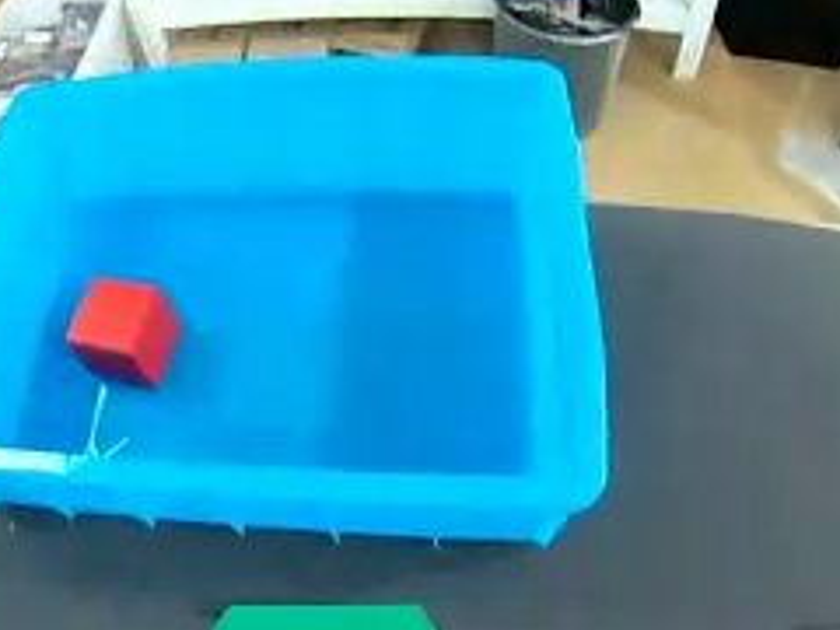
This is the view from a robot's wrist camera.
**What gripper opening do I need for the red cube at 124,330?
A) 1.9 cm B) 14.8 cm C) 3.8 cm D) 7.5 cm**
C

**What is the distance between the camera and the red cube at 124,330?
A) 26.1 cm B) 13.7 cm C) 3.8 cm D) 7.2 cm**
A

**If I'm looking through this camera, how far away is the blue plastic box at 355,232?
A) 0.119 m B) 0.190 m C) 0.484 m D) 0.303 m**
D

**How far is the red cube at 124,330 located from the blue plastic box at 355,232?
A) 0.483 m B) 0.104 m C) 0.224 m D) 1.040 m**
B

